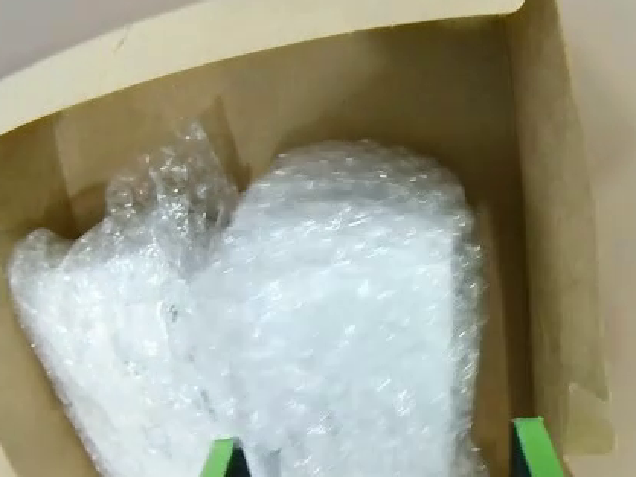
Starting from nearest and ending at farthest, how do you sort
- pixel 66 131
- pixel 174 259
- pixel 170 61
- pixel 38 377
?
pixel 170 61 → pixel 174 259 → pixel 38 377 → pixel 66 131

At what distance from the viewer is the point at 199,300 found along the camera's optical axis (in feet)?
0.553

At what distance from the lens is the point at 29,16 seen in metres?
0.206

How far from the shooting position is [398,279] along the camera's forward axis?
0.125m

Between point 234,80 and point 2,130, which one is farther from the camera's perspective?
point 234,80

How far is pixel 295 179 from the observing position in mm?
140

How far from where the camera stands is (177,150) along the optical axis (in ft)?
0.556

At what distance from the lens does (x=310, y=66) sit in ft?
0.620

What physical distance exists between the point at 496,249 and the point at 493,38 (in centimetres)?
7.6

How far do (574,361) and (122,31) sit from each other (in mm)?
134

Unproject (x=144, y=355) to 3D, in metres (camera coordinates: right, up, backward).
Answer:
(-0.058, -0.037, -0.173)

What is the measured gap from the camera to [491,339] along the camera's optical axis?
0.208m

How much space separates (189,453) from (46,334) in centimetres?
6.6

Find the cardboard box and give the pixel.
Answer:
[552, 273]

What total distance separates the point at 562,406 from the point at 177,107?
0.167 metres

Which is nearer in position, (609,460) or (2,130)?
(2,130)

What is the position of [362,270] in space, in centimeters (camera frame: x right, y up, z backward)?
(1.0, -0.7, -12.6)

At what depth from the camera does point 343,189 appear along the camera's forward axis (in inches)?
5.31
